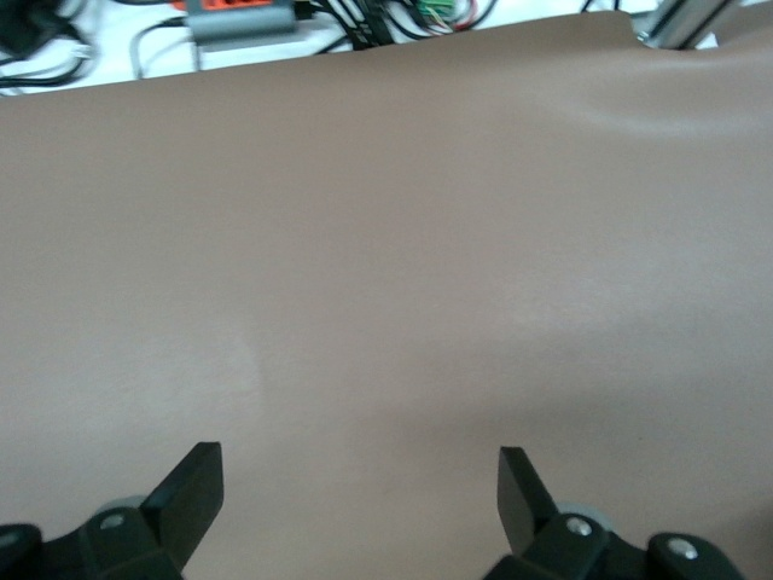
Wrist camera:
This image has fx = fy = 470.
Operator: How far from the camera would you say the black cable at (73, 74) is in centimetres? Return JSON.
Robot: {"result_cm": 42.4}
